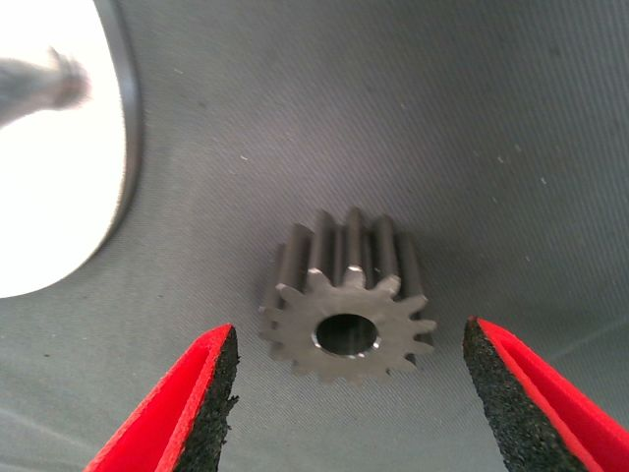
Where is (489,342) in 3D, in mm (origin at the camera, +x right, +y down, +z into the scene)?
(40, 23, 88)

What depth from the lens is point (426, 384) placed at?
0.442 feet

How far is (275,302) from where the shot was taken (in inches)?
3.28

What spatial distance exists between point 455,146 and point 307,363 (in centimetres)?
6.2

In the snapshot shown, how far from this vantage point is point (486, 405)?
0.09 meters

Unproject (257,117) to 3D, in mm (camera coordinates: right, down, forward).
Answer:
(-14, -28, 85)

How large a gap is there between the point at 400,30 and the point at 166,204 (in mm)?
69

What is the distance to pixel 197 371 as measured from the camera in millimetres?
82

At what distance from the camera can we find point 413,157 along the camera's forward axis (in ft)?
0.29

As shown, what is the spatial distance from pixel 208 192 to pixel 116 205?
23mm

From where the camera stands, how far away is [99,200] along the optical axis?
9.2 cm

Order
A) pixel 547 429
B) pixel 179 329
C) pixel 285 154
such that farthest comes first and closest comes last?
pixel 179 329, pixel 285 154, pixel 547 429

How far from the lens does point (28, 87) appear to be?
2.57 inches

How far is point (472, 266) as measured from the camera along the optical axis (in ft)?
0.34

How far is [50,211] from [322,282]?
73 mm

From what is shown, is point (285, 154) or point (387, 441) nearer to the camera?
point (285, 154)

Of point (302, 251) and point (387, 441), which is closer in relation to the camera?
point (302, 251)
